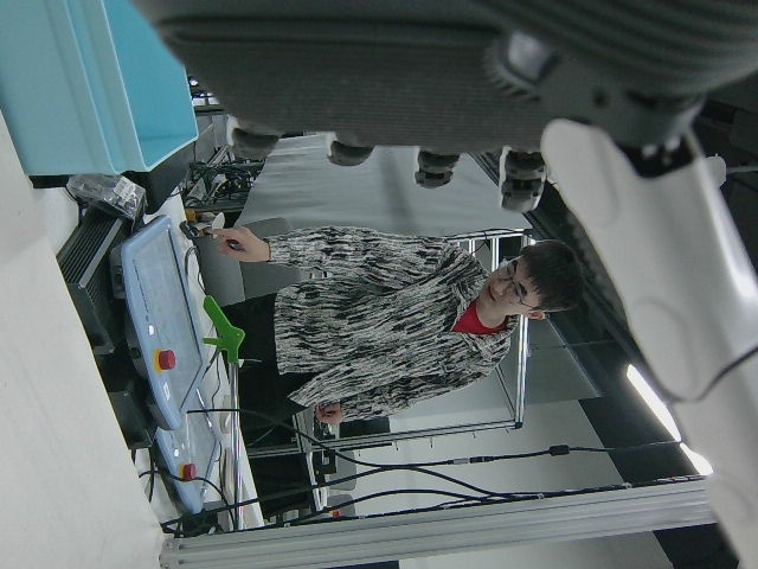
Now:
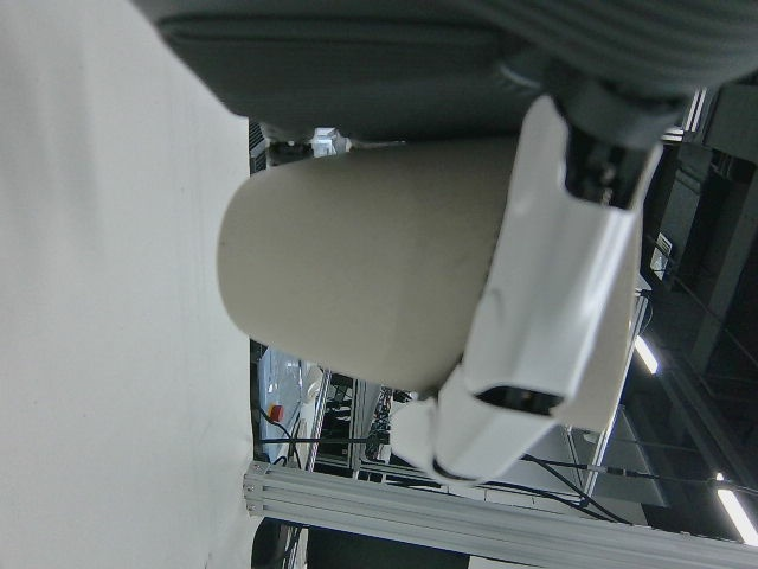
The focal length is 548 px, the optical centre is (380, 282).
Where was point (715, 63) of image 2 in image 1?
on the gripper
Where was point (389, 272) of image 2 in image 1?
out of view
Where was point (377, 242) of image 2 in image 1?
out of view
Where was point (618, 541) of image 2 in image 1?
[483, 522]
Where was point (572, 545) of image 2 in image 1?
[449, 535]
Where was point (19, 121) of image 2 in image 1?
out of view
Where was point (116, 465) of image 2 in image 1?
out of view
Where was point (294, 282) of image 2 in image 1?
out of view
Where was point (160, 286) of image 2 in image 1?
[8, 475]
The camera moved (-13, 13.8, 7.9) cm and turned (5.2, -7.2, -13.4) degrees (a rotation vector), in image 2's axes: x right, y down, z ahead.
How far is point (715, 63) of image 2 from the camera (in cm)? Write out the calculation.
Same point in image 1: it moves with the camera, so can't triangulate
Estimated depth ~ 6.0 cm
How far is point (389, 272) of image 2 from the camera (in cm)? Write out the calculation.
Same point in image 1: out of view, so can't triangulate
Estimated depth ~ 11.2 cm
